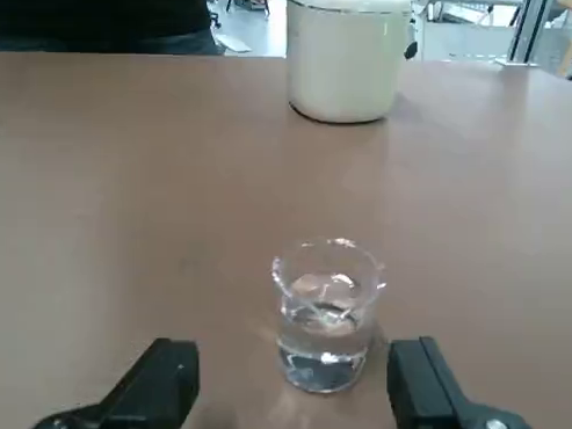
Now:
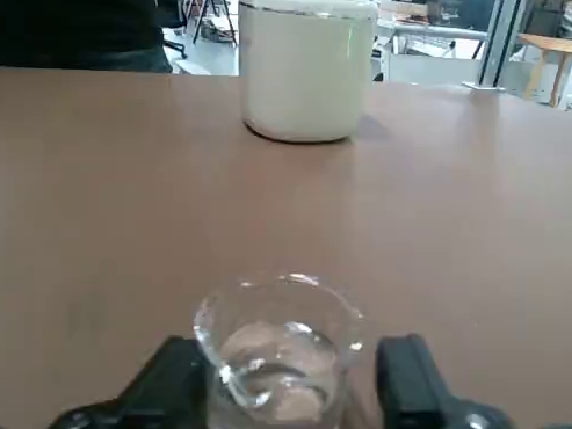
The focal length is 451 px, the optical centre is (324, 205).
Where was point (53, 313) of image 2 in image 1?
[165, 262]
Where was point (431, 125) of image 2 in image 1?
[459, 105]
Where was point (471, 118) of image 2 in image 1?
[499, 97]
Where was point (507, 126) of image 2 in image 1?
[533, 105]
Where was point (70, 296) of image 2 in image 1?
[173, 250]
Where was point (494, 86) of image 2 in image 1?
[525, 62]
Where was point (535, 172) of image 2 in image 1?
[553, 150]
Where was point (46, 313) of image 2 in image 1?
[160, 262]
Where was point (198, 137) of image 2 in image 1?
[252, 119]
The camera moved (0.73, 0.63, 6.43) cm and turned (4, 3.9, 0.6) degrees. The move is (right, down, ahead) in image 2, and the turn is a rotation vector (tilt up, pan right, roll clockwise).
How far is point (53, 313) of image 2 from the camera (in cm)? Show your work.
Match in image 1: (165, 262)
Lens distortion: small
Without the rotation = (165, 262) rotated by (-4, -3.9, -0.6) degrees = (128, 298)
Disparity in x = 128 - 53 = 75 px
Pixels from centre = 128 - 324 = -196 px
Depth = (focal length * move right - pixels from centre * move ahead) / disparity = (451 * 0.73 - (-196) * 6.43) / 75 = (329.23 - (-1260.28)) / 75 = 1589.51 / 75 = 21.2 cm
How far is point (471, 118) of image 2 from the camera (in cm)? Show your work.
Match in image 1: (499, 97)
Lens distortion: small
Without the rotation = (499, 97) rotated by (-4, -3.9, -0.6) degrees = (461, 130)
Disparity in y = 130 - 118 = 12 px
Pixels from centre = 130 - 205 = -75 px
Depth = (focal length * move down - pixels from centre * move ahead) / disparity = (451 * 0.63 - (-75) * 6.43) / 12 = (284.13 - (-482.25)) / 12 = 766.38 / 12 = 63.9 cm
